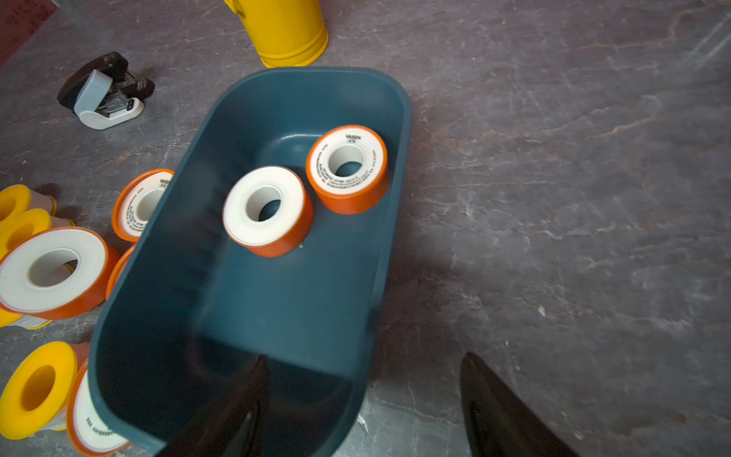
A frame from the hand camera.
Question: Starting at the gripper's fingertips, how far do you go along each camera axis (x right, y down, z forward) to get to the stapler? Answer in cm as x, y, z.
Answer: (-30.4, -19.5, 20.6)

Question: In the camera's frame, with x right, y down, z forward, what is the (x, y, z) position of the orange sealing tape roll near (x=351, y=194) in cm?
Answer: (-0.7, -2.2, 20.2)

